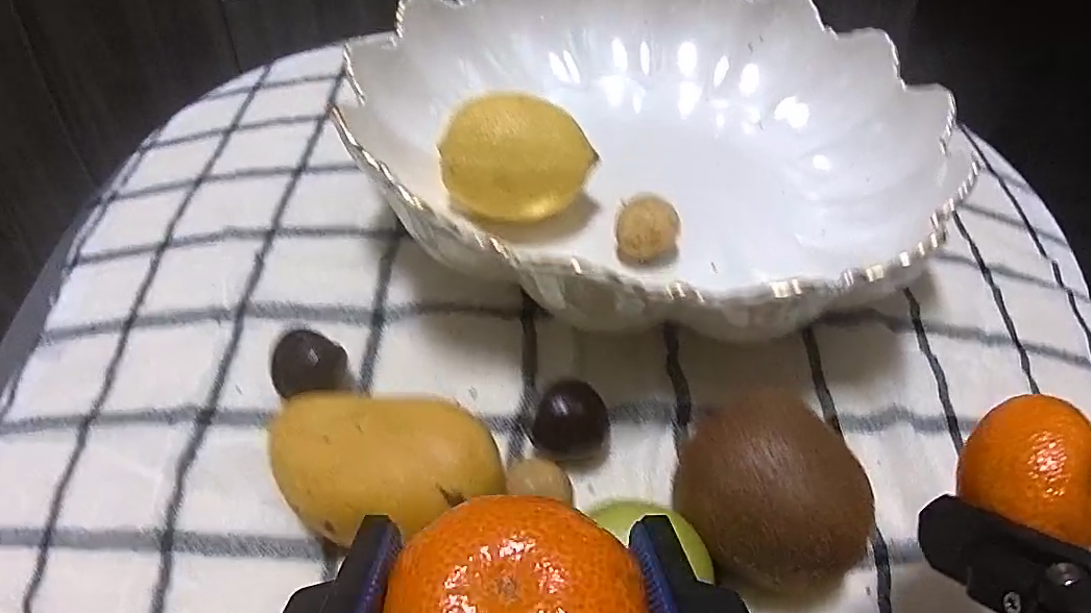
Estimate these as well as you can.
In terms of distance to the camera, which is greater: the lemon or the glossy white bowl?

The glossy white bowl.

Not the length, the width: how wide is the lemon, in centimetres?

6 cm.

